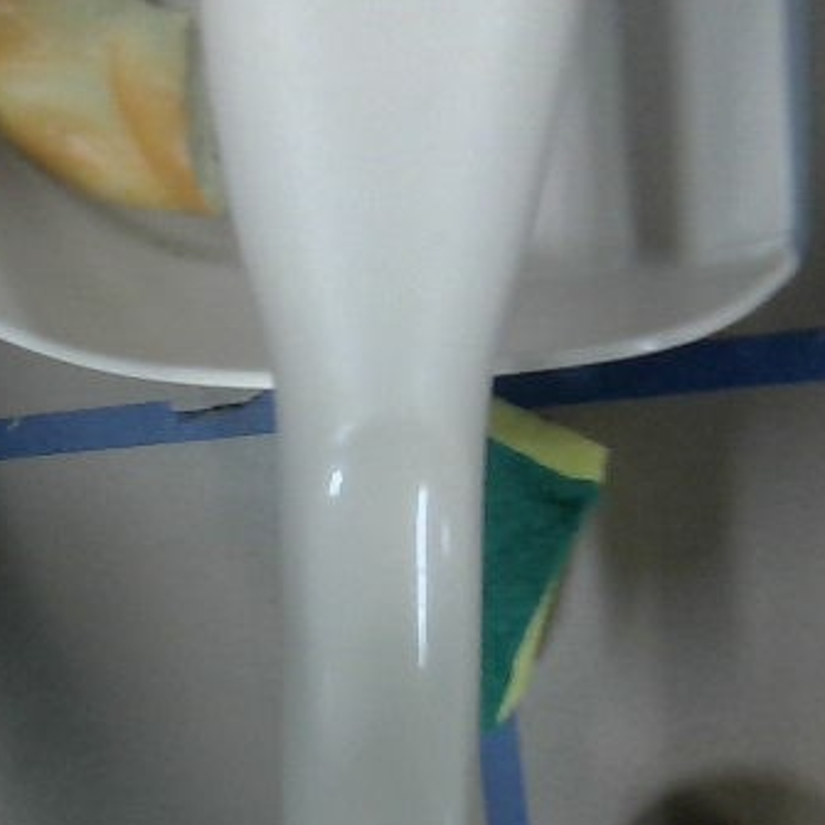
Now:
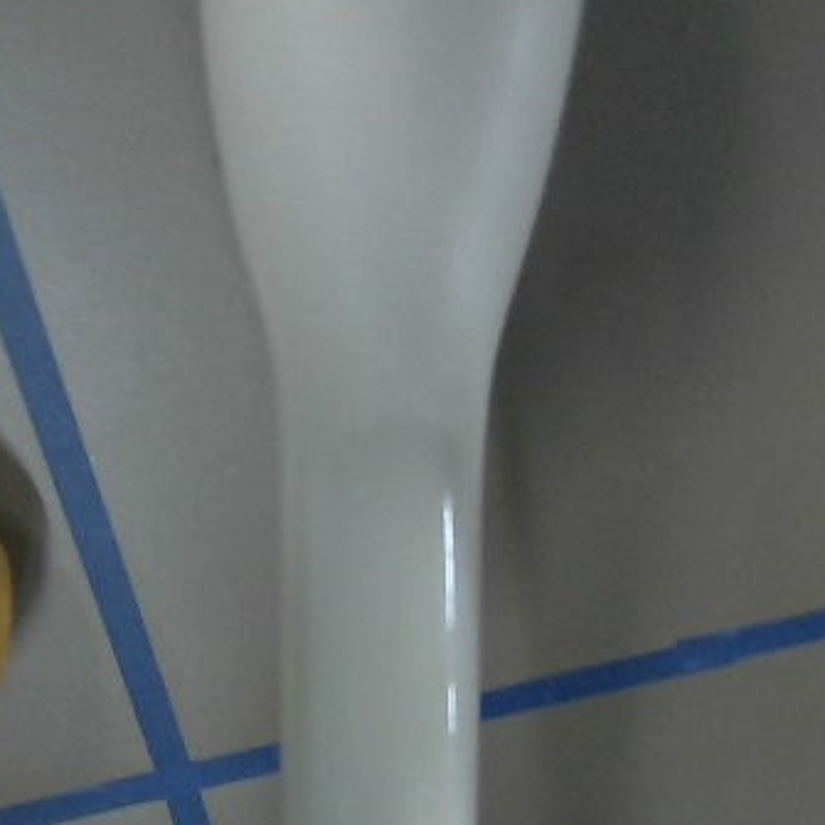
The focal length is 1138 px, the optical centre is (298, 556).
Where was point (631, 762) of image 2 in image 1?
out of view
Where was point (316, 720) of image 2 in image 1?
moved
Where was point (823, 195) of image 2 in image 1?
out of view
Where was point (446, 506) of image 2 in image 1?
moved
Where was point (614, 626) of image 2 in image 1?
out of view
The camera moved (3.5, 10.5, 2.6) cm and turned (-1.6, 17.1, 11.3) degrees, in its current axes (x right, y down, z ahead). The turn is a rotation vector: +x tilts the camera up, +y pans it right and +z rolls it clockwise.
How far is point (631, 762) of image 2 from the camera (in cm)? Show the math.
Match in image 1: out of view, so can't triangulate
Depth by eye ≈ 31.8 cm
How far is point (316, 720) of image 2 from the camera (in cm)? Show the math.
Match in image 1: it moved, so can't triangulate
Depth by eye ≈ 11.6 cm
